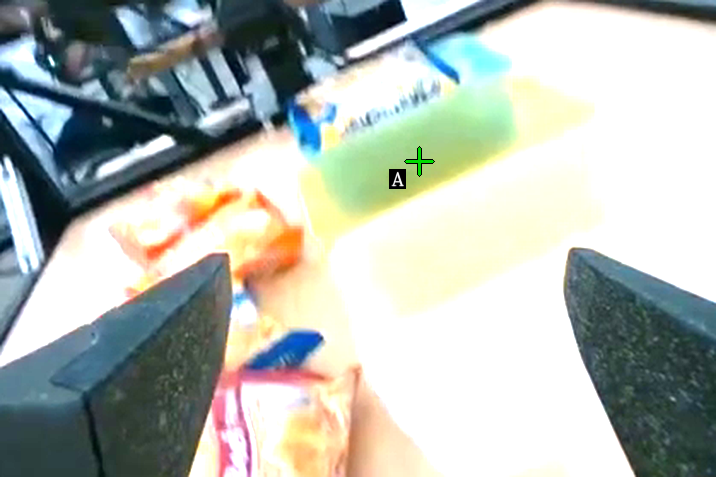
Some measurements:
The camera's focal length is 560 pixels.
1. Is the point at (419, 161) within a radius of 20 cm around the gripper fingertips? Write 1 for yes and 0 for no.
0
